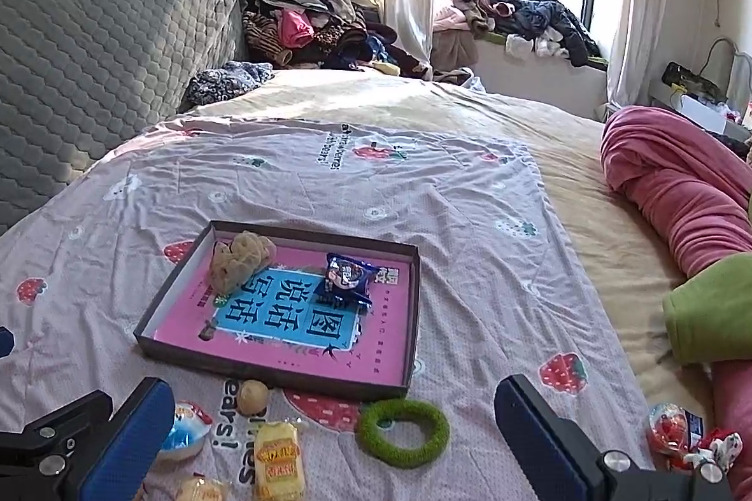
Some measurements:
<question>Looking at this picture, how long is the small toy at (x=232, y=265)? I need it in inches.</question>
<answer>Roughly 3.6 in</answer>
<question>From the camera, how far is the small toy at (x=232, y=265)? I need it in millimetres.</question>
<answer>Roughly 474 mm</answer>
